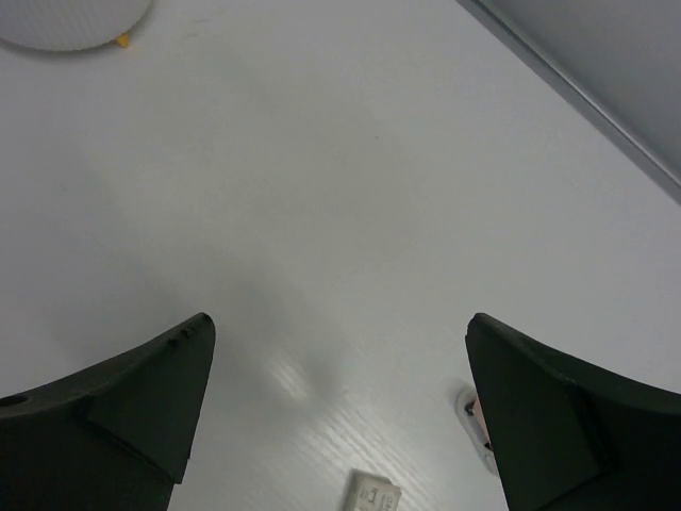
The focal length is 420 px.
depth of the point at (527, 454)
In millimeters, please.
101 mm
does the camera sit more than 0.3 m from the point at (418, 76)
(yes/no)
yes
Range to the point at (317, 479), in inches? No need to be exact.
11 in
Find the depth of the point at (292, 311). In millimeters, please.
310 mm
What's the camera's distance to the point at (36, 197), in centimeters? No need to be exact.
29 cm
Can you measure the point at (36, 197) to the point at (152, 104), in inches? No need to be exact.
4 in
